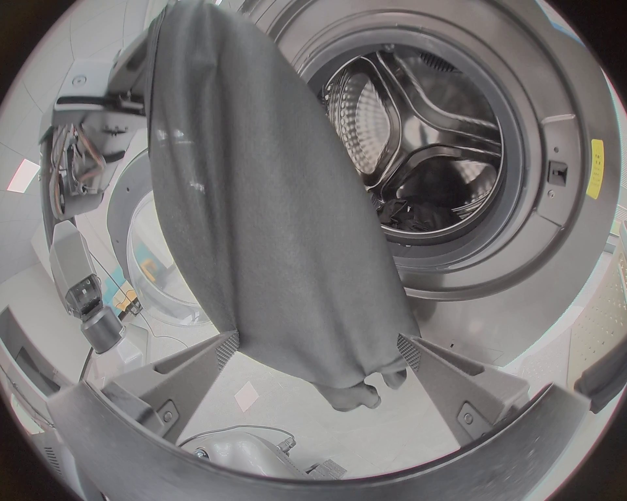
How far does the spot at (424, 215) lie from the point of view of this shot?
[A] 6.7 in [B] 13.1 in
B
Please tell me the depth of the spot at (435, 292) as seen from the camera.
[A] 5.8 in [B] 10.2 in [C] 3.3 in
B
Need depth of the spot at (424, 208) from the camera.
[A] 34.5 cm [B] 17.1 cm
A
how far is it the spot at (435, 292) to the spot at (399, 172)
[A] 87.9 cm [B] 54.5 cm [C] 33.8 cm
C
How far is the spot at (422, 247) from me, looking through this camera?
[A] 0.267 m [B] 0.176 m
A
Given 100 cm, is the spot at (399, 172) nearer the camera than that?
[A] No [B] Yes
B
